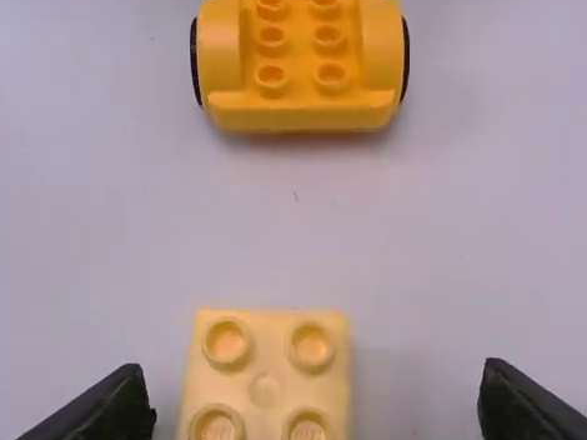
Prompt: How much lateral travel brings the tool tip in line with the loose yellow block?
Response: left 0.9 centimetres

